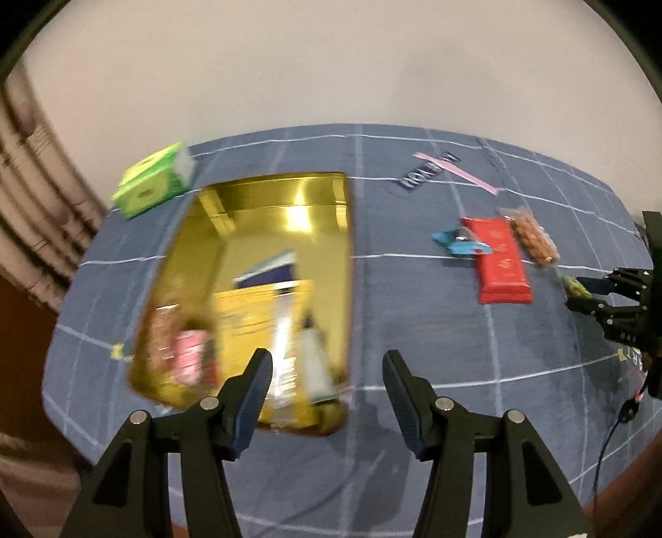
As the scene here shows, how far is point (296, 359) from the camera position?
0.144m

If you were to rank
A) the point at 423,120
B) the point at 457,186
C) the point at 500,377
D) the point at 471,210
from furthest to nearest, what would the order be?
1. the point at 423,120
2. the point at 457,186
3. the point at 471,210
4. the point at 500,377

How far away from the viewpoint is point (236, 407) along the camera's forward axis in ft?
0.237

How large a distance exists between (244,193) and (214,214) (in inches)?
1.93

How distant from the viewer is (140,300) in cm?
24.3

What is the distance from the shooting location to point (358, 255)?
24.7 centimetres

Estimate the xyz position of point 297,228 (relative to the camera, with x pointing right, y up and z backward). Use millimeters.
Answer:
(-31, 62, -270)

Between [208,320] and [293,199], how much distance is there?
16.2cm

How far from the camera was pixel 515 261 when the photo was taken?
0.682ft

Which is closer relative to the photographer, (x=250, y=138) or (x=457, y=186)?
(x=457, y=186)

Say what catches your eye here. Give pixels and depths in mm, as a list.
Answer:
- green tissue box (154,181): 298 mm
- gold-lined toffee tin (264,264): 207 mm

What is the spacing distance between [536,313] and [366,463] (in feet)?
0.702

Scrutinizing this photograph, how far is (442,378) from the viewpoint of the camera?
180 mm

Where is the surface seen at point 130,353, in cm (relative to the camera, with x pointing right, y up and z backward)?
(-21.4, -7.5, -20.8)

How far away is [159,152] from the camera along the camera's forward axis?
0.318 m

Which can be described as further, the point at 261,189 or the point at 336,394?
the point at 261,189

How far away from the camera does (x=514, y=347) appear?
0.592ft

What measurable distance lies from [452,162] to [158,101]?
0.577 m
